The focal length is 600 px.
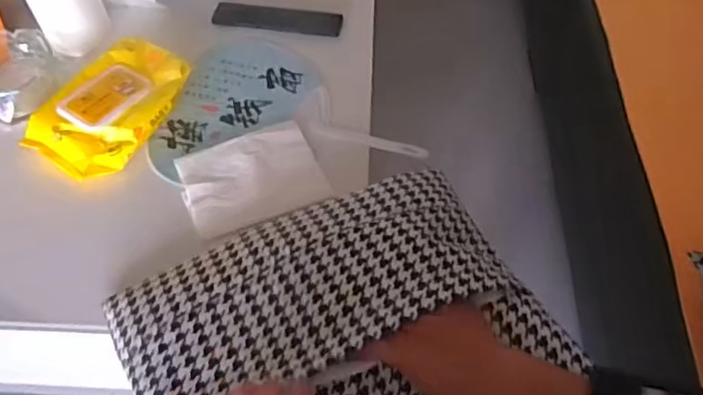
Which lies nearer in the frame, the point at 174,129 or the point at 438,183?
the point at 438,183

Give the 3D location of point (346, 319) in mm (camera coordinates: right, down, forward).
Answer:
(-4, 98, 482)

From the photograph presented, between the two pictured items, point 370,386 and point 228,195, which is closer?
point 370,386

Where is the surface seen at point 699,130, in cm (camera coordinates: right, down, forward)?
(54.3, -10.5, 94.1)

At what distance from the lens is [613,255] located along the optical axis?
2.792 ft

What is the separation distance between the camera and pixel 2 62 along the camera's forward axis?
2.364 feet

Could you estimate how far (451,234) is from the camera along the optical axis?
56.1cm

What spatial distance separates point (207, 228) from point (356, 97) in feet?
0.756

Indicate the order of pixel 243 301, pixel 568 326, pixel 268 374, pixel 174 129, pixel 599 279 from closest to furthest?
pixel 268 374 → pixel 243 301 → pixel 174 129 → pixel 599 279 → pixel 568 326

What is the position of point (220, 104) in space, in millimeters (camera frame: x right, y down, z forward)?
(-154, -108, 698)

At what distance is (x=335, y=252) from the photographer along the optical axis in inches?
20.73

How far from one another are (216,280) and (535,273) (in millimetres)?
928

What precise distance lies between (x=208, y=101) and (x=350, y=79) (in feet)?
0.552

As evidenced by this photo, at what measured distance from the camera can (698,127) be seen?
3.094ft

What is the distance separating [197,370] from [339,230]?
170 millimetres

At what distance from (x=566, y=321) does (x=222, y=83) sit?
876mm

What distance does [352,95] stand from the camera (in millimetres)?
701

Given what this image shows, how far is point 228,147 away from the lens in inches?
25.75

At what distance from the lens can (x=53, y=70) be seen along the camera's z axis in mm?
693

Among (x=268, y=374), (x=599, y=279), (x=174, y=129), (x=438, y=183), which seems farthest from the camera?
(x=599, y=279)

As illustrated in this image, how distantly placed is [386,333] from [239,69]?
15.83 inches

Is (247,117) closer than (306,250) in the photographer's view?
No

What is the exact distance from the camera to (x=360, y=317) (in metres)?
0.481
